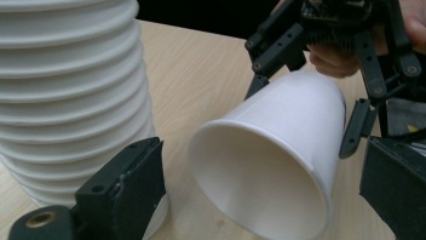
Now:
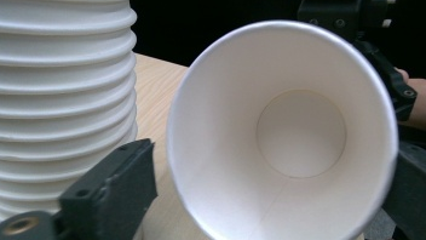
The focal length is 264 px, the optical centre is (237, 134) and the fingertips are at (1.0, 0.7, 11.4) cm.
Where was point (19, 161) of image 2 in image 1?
[42, 144]
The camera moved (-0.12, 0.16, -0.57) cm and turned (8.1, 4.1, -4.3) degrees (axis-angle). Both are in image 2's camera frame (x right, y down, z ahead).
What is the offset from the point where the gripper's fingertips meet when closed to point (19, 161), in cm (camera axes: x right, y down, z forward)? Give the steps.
Same point in image 1: (42, 144)
Lens distortion: small
Without the rotation = (42, 144) rotated by (-8.1, -4.1, 4.3) degrees = (7, 167)
Shift in x = 7 − 19 = -12 px
Pixels from centre = 7 − 237 = -230 px
Depth = (focal length × move right − pixels from centre × move ahead) / shift = (264 × (-0.12) − (-230) × (-0.57)) / (-12) = (-31.68 − 131.1) / (-12) = -162.78 / (-12) = 13.6 cm
Right of the camera ≈ -11.4 cm
Down from the camera ≈ 1.4 cm
Offset = (right, down, depth) − fingertips = (-11.4, 1.4, 13.6) − (1.0, 0.7, 11.4) = (-12.4, 0.7, 2.2) cm
If I closed now, would that point be between the fingertips? no
